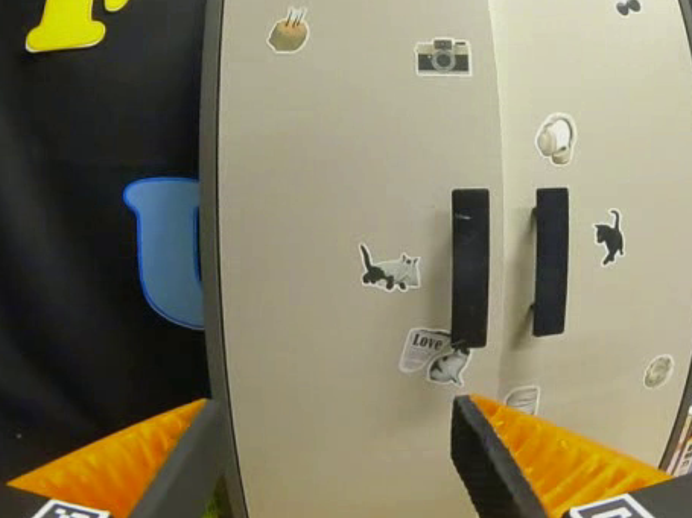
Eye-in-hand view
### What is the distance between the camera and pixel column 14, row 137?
Depth: 768 millimeters.

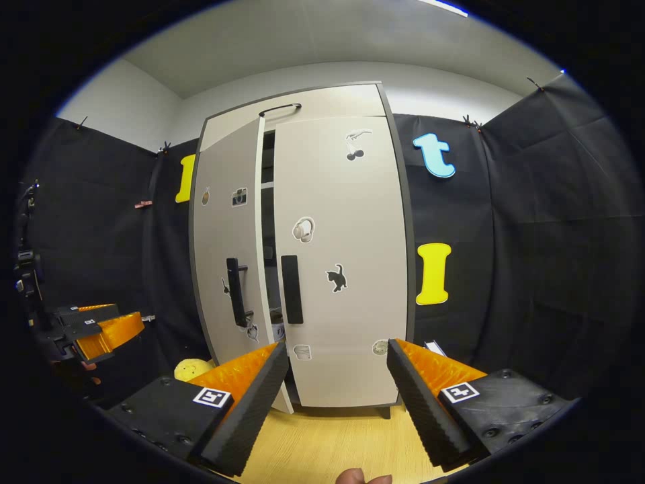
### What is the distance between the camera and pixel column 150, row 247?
Depth: 920 millimeters.

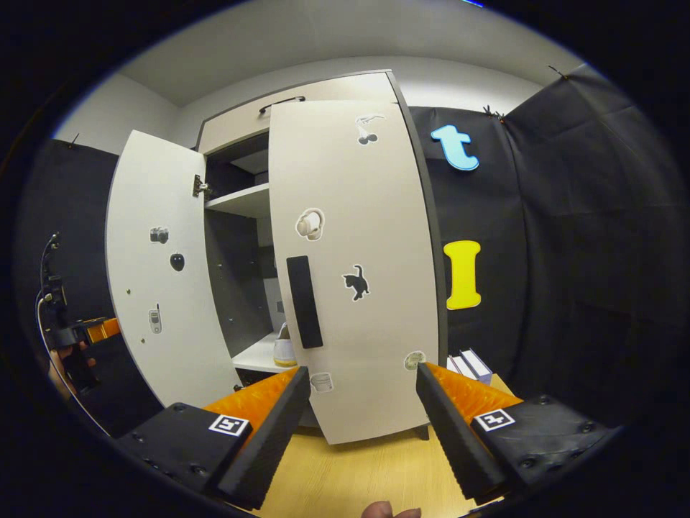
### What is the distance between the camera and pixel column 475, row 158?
Depth: 829 millimeters.

